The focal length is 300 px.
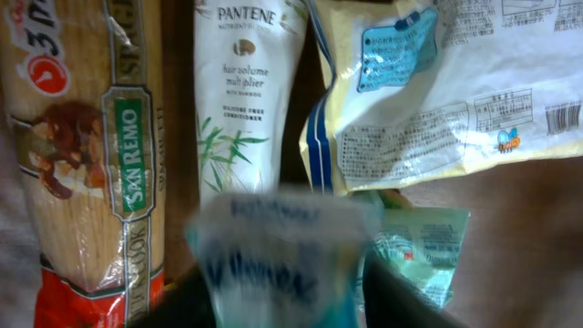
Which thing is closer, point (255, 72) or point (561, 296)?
point (255, 72)

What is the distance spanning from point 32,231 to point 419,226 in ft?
0.871

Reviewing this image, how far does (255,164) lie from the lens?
0.164 m

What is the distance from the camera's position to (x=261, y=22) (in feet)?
0.496

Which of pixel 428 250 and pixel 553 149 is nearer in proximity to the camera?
pixel 428 250

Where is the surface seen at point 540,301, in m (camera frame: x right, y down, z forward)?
(0.250, 0.137, 0.295)

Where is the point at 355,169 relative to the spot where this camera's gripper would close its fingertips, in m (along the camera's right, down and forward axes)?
(0.038, -0.031, 0.080)

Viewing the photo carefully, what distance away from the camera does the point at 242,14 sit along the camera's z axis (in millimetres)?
151

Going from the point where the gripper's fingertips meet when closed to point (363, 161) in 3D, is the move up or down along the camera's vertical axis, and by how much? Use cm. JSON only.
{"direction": "up", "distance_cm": 3.6}

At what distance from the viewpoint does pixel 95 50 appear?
141mm

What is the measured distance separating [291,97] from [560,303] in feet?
1.138

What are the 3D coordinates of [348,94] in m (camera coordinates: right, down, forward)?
(0.029, -0.036, 0.153)

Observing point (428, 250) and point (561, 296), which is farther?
point (561, 296)

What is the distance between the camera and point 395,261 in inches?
6.65

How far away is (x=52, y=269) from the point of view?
0.626 ft

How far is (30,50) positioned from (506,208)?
33.9 cm

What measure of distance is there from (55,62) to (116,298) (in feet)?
0.469

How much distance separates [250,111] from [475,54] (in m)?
0.129

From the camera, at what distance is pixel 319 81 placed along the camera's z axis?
19.6 cm

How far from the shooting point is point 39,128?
0.498 feet

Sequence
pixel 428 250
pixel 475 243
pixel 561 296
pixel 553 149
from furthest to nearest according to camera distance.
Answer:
pixel 561 296
pixel 475 243
pixel 553 149
pixel 428 250

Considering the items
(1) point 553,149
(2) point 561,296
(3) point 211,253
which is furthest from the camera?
(2) point 561,296

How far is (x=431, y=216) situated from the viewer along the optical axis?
17.8cm

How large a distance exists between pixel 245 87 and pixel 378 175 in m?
0.090

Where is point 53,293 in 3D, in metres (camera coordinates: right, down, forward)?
(-0.156, 0.084, 0.190)

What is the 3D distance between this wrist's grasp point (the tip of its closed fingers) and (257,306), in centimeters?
1.9

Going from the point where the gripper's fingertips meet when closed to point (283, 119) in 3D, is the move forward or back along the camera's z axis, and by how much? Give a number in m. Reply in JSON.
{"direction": "forward", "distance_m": 0.079}
